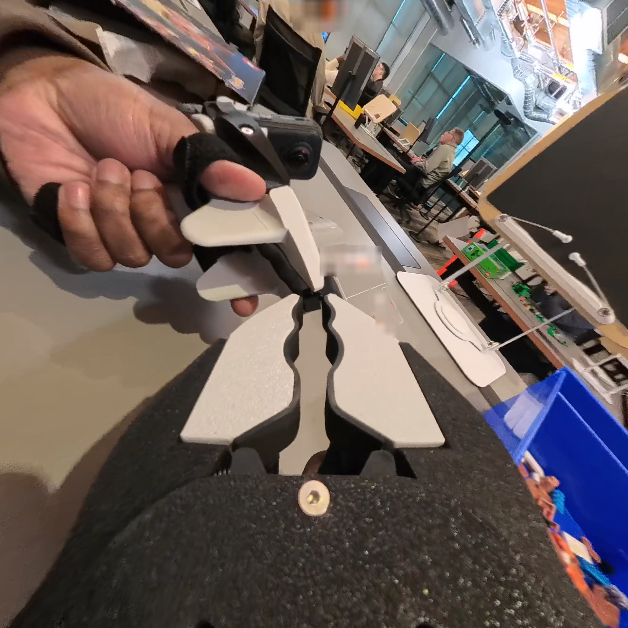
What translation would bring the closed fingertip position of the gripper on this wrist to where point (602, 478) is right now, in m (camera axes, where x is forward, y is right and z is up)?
(0.149, 0.321, -0.191)

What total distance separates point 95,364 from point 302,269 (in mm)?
132

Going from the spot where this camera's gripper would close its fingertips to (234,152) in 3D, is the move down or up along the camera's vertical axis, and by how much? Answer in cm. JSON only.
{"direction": "up", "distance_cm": 7.2}

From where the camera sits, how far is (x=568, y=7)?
9.168ft

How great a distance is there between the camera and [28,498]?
112 millimetres

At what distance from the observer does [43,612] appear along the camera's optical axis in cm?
4.0

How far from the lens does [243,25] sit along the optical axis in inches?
119.84

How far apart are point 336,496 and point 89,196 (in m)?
0.175

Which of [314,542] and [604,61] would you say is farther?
[604,61]

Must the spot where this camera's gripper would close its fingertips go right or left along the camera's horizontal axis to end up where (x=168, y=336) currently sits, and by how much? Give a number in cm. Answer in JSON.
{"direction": "left", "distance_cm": 10.2}

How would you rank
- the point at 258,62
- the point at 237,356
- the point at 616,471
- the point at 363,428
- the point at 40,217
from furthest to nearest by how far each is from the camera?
the point at 258,62 > the point at 616,471 > the point at 40,217 > the point at 237,356 > the point at 363,428

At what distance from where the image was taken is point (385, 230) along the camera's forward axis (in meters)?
0.596

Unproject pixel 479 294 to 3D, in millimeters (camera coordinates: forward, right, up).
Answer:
(1616, 1012, 121)

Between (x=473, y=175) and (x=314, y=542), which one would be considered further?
(x=473, y=175)

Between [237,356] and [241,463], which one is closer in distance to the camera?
[241,463]

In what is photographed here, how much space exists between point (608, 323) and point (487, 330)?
1674mm

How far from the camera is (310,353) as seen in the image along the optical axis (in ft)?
0.812

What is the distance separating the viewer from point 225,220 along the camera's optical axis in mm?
128

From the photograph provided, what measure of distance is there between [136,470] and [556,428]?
43.8 centimetres

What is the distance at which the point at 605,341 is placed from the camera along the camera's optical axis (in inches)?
50.51

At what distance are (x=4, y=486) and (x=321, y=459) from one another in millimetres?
158

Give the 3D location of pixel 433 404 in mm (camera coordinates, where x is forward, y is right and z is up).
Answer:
(74, 33, -25)

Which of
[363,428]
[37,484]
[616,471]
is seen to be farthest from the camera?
[616,471]

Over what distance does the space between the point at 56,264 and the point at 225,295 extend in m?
0.121

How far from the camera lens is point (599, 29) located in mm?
2731

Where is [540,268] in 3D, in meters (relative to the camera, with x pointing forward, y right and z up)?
(0.405, 0.348, 0.070)

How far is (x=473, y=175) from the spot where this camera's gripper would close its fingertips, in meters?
4.220
